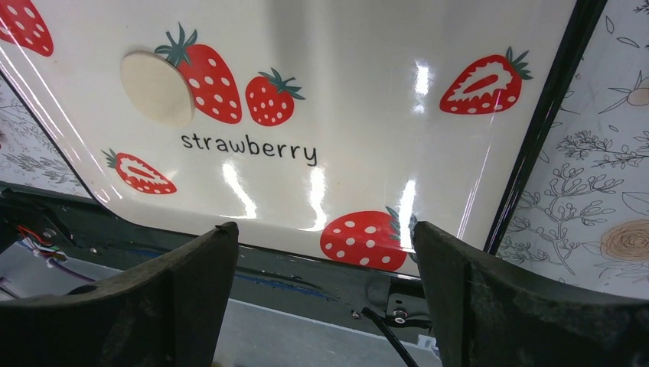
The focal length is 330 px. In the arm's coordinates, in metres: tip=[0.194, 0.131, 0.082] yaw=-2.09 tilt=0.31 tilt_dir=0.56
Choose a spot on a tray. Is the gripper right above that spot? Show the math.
Tray: at (382, 147)
Going straight down, the gripper lands at: (361, 136)
Gap right in the image ≈ 0.014 m
Gap up in the image ≈ -0.006 m
Image right, in the arm's axes = (cos(yaw), sin(yaw)) = (cos(-2.09), sin(-2.09)) = (-0.496, -0.868)
Image up, in the arm's axes = (-sin(yaw), cos(yaw)) = (0.868, -0.496)
Move = gap right × image right + gap up × image up = 0.014 × (-0.496, -0.868) + (-0.006) × (0.868, -0.496) = (-0.012, -0.009) m
New position = tip + move = (0.194, 0.131) + (-0.012, -0.009) = (0.182, 0.122) m
Length of the move = √((-0.012)² + (-0.009)²) = 0.015 m
Lined up (within 0.02 m)? 0.015 < 0.02, so yes
